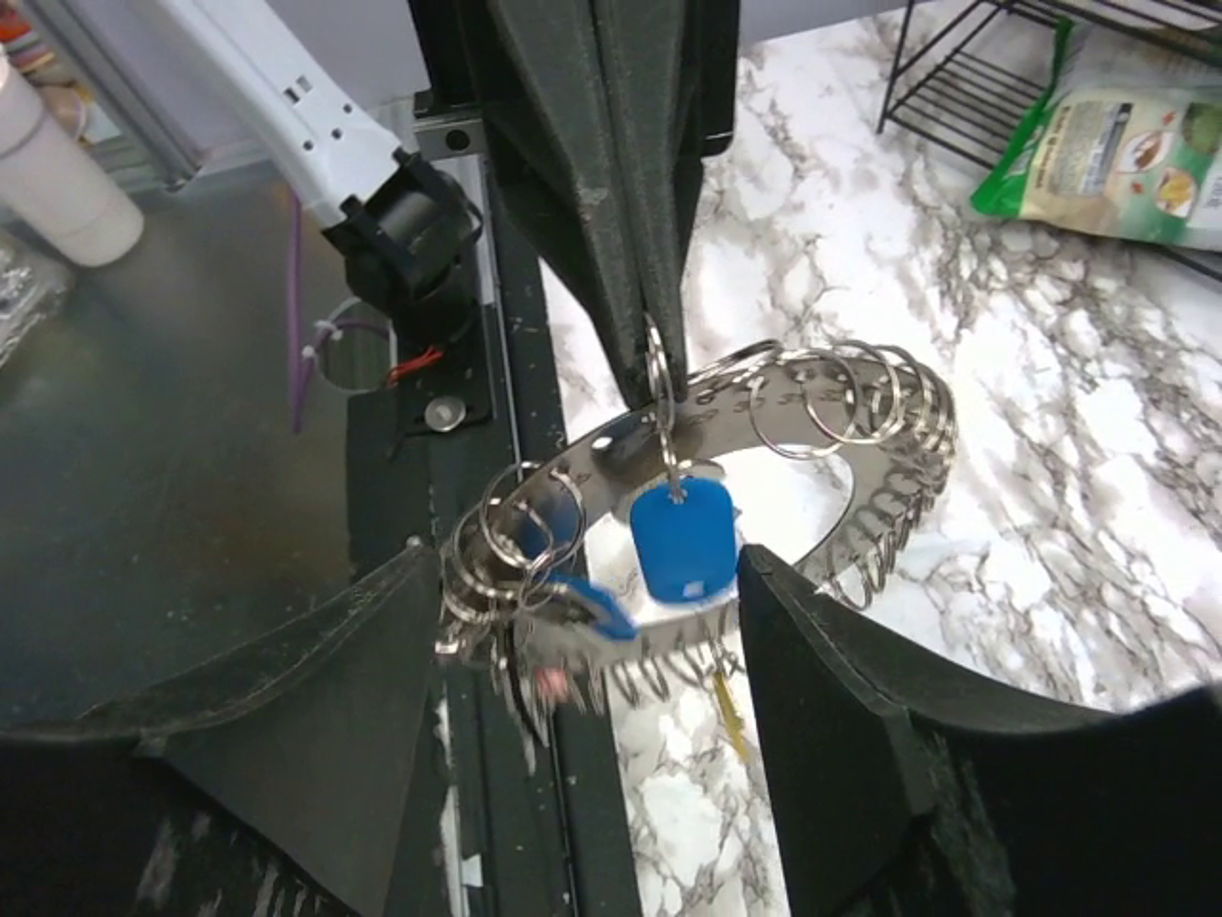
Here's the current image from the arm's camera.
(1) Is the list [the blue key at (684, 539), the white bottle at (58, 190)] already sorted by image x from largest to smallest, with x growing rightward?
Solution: Yes
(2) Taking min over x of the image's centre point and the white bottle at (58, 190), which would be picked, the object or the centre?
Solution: The object
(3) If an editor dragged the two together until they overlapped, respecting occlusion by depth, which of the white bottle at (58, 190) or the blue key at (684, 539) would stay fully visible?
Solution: The blue key
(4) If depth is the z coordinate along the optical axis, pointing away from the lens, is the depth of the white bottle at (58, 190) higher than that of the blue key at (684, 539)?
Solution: Yes
